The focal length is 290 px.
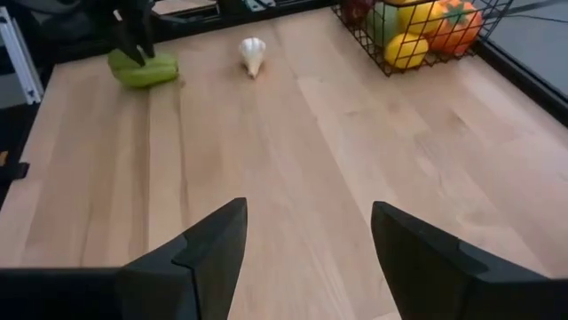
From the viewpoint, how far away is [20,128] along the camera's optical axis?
17.46 inches

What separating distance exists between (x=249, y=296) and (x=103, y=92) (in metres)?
0.427

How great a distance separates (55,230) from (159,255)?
1.204ft

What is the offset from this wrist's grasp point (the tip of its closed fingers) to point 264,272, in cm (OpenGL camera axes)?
(-3.1, -9.3, -17.9)

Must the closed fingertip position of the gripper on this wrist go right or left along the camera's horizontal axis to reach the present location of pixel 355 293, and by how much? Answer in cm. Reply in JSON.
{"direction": "right", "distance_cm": 5.6}

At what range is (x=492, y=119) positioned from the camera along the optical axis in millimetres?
386

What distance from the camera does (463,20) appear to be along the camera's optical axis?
0.425 meters

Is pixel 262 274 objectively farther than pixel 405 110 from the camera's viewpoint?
No

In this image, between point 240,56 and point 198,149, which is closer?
point 198,149

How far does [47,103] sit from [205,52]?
0.915 feet

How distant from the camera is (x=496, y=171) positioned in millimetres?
338

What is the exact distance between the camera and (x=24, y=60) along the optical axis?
47.6cm

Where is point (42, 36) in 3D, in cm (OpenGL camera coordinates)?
(-44.5, 23.0, -51.9)

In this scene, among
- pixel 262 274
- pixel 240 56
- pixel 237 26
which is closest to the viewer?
pixel 262 274

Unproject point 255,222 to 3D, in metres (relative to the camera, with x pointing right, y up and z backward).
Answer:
(-0.034, -0.068, -0.321)

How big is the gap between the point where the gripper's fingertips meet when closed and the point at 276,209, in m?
0.224

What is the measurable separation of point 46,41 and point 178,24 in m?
0.241

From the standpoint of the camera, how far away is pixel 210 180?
1.183 feet

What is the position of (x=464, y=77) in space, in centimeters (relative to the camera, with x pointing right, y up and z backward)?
(27.7, 13.0, -44.0)

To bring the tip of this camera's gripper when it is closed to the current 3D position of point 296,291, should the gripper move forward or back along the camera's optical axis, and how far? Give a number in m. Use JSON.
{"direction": "forward", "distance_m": 0.166}

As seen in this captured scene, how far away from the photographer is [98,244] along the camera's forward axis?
31.8 cm

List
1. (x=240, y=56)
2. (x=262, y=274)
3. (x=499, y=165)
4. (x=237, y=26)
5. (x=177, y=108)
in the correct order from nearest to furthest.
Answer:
1. (x=262, y=274)
2. (x=499, y=165)
3. (x=177, y=108)
4. (x=240, y=56)
5. (x=237, y=26)

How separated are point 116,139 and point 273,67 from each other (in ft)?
0.891

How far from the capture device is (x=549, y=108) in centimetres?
38.3

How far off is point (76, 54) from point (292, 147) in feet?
1.580

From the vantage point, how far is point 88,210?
0.346 meters

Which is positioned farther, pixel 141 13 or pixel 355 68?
pixel 355 68
